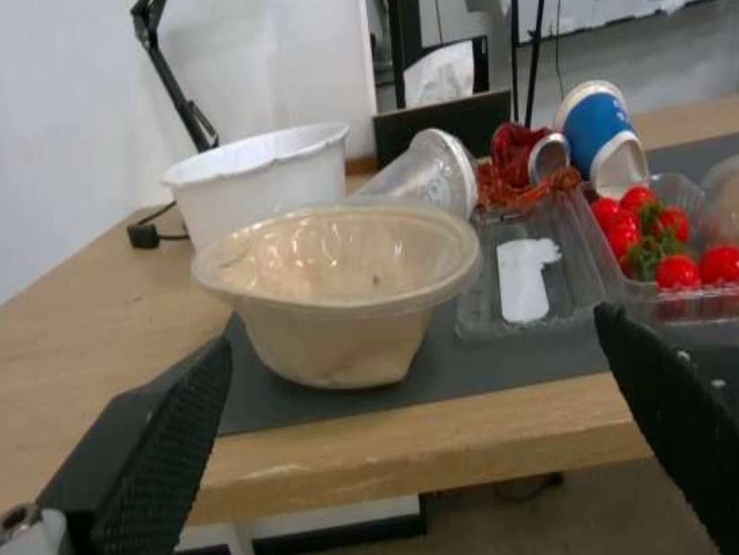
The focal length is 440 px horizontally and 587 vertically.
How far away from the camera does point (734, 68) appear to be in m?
2.665

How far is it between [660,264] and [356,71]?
568mm

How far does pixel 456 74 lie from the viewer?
2.432ft

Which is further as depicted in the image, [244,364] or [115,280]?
[115,280]

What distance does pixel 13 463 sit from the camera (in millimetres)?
285

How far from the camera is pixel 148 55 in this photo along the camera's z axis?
79.3cm

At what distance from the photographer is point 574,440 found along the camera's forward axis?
0.223m

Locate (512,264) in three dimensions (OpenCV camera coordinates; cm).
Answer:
(12.3, -0.8, 37.7)

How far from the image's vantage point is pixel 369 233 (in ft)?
1.124

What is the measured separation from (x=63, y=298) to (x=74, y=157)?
15.97 inches

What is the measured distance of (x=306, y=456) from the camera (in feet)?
0.799

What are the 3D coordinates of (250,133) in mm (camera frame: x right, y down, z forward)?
(-219, -200, 824)

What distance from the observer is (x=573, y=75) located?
270.1 centimetres

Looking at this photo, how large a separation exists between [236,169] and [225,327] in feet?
0.868

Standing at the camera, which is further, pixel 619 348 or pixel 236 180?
pixel 236 180

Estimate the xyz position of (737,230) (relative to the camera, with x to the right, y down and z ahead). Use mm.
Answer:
(270, -26, 316)

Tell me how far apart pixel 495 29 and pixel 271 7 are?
2.084 meters

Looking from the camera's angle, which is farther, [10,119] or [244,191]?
[10,119]

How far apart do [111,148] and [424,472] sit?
0.837 meters

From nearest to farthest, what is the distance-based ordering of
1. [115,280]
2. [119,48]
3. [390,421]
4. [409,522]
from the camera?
[390,421] → [115,280] → [119,48] → [409,522]

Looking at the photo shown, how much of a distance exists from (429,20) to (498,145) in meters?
2.173

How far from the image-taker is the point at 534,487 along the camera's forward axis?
3.779ft

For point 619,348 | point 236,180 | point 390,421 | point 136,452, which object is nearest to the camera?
point 136,452
